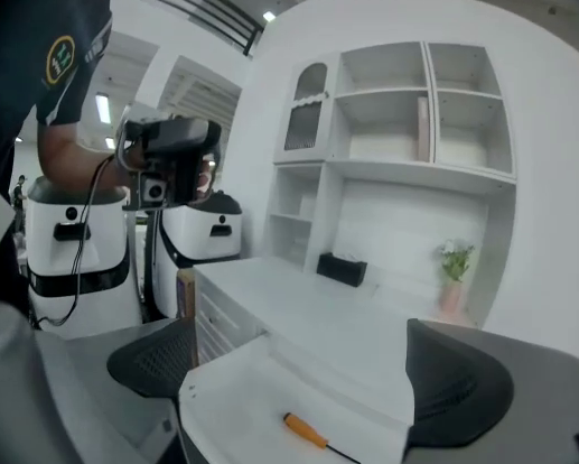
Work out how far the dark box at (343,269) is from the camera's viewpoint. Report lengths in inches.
About 26.9in.

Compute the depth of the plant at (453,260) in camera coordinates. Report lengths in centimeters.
About 46.9cm.

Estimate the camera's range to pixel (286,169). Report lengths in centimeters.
About 85.3cm.

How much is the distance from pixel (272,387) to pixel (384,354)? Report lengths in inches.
About 10.1in.

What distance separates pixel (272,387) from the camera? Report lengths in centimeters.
About 28.7cm.

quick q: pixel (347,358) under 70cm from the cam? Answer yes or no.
Yes.

